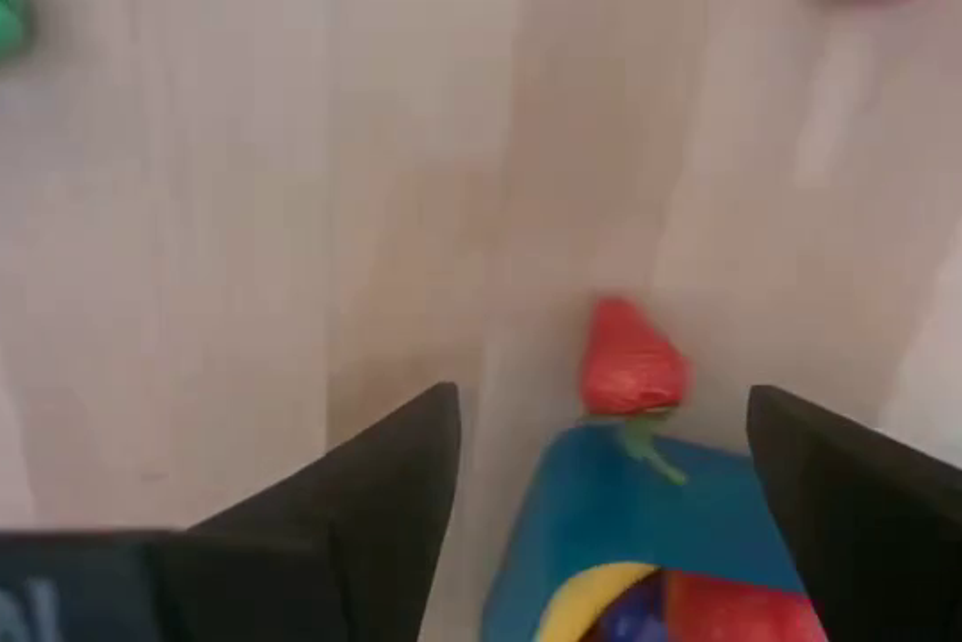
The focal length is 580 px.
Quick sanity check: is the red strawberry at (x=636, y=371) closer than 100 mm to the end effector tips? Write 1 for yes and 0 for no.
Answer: 1
